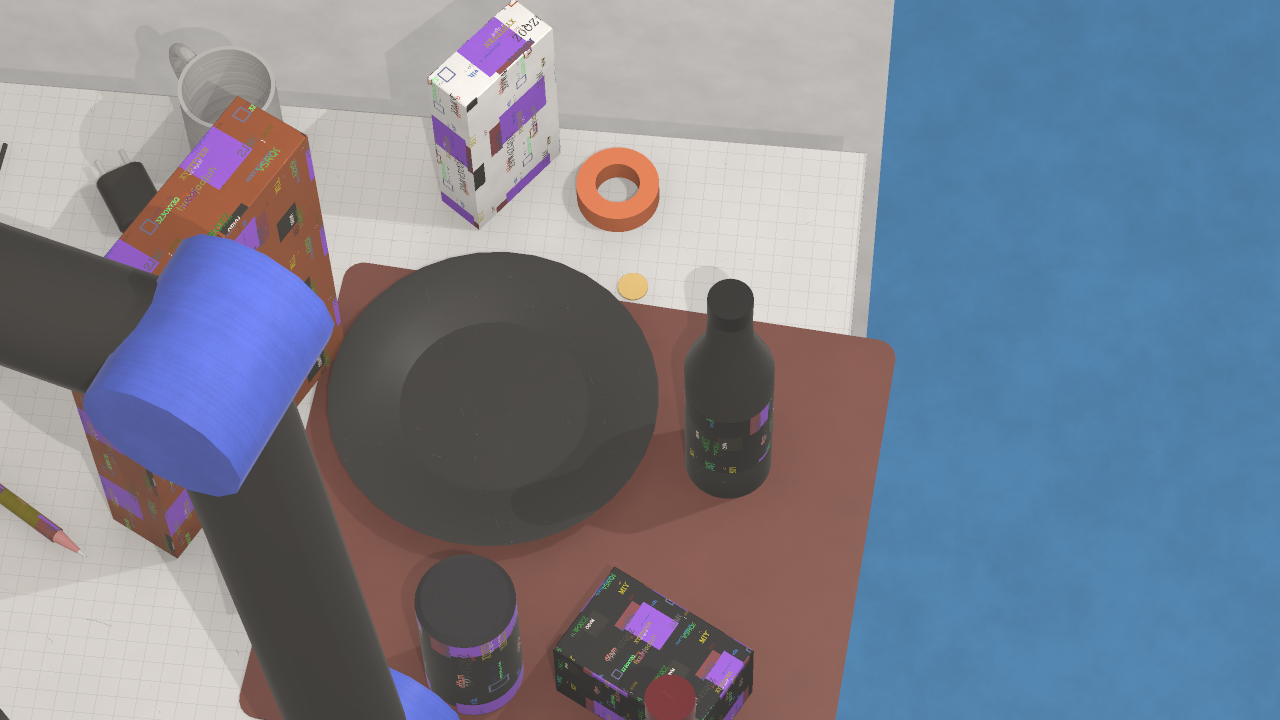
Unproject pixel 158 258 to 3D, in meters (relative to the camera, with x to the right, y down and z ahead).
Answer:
(-0.302, -0.064, 2.322)

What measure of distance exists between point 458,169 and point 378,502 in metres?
0.247

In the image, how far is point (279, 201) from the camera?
2378 mm

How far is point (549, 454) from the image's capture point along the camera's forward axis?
2568 mm

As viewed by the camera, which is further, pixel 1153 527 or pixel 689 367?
pixel 1153 527

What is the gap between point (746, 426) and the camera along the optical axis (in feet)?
8.077

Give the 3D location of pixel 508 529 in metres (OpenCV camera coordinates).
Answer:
(-0.090, 0.116, 2.529)

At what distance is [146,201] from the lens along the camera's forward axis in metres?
2.650

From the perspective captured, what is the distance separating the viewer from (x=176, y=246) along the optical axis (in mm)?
2325

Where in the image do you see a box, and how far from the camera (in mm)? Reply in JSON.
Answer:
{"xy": [495, 113], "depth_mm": 2554}

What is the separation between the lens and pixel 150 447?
189.8 centimetres

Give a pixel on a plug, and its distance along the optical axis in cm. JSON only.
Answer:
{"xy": [125, 190], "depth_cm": 265.5}

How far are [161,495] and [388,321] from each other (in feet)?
0.783

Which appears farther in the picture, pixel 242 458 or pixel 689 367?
pixel 689 367

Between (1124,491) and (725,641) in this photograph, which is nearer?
(725,641)

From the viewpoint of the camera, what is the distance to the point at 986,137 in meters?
3.566

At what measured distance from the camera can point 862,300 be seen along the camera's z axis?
3333mm

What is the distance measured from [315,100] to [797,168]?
59.7cm

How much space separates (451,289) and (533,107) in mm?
142
